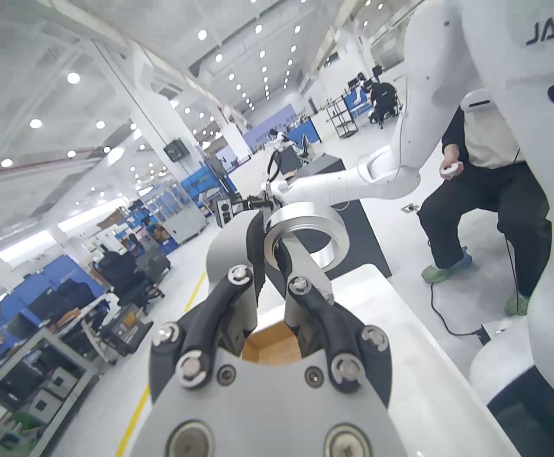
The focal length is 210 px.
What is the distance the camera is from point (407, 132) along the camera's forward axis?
0.39 m

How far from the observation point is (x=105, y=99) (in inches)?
180.99

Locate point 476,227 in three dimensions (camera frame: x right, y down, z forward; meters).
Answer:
(1.409, -0.024, 1.335)

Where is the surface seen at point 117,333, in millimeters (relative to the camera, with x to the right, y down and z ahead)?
(-1876, 1250, 2445)

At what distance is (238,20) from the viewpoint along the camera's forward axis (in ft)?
14.91

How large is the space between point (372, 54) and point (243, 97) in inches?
164.07

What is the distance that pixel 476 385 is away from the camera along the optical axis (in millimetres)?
545

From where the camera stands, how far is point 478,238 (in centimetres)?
126.0

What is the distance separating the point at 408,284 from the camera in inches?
51.36

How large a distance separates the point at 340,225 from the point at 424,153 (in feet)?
1.42

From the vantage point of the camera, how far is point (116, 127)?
219.60 inches

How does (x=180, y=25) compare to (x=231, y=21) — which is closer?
(x=180, y=25)

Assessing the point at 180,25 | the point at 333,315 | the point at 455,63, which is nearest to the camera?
the point at 333,315

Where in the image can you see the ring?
[309, 210]

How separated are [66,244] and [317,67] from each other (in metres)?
9.42

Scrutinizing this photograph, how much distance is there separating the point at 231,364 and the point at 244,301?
28 mm

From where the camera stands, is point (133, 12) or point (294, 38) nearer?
point (133, 12)

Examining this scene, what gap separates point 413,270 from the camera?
4.480 feet
